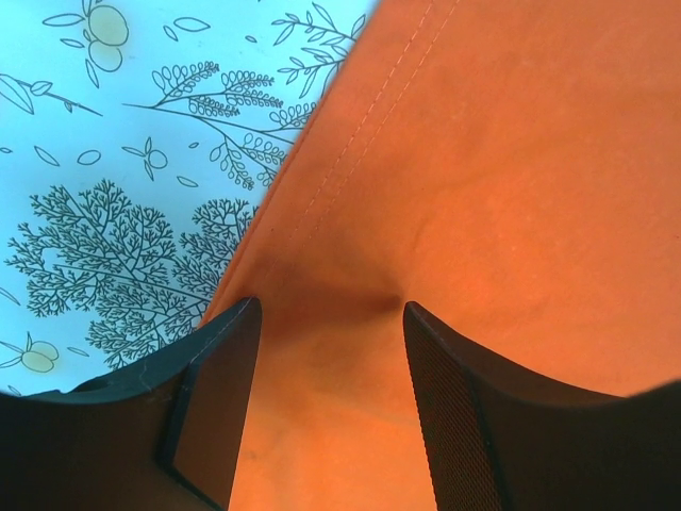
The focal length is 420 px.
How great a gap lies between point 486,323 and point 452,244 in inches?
1.56

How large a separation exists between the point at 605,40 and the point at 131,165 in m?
0.149

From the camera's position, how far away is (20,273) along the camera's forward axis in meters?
0.139

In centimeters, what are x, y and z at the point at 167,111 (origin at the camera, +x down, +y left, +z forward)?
(-4.3, 4.8, 12.2)

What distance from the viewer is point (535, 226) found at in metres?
0.149

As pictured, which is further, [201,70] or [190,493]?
[201,70]

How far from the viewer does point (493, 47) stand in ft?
0.401

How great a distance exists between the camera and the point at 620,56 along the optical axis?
127mm

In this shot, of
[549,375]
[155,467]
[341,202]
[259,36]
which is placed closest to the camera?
[155,467]

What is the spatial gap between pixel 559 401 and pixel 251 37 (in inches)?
4.49

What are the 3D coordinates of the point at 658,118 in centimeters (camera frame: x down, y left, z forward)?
(-4.7, -10.8, 13.6)

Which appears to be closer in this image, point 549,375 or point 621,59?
point 621,59

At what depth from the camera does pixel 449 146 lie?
5.27 inches

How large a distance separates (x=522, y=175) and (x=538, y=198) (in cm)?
1.1

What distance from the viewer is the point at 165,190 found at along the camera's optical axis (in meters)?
0.132

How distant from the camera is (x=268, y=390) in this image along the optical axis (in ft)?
0.556

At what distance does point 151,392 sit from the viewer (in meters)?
0.067
